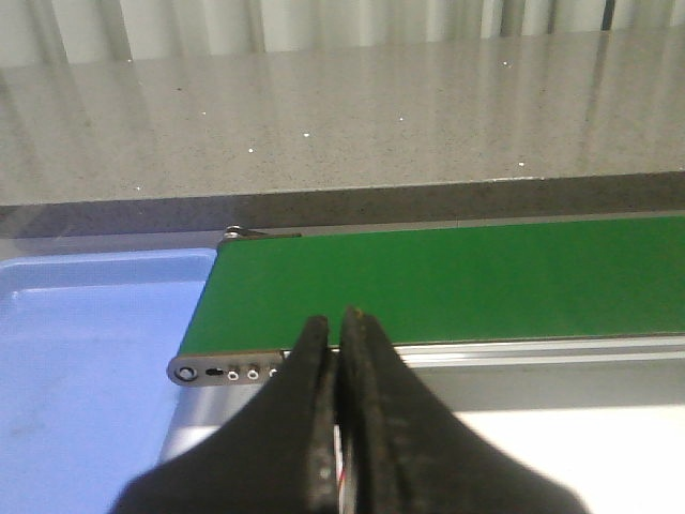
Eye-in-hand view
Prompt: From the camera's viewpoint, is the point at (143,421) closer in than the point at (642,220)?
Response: Yes

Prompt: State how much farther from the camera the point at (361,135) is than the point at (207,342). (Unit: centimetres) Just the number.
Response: 25.9

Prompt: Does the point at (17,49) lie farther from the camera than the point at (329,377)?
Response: Yes

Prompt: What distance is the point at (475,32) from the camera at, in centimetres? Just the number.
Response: 105.8

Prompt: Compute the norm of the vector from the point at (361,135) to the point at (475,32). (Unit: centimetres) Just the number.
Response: 56.1

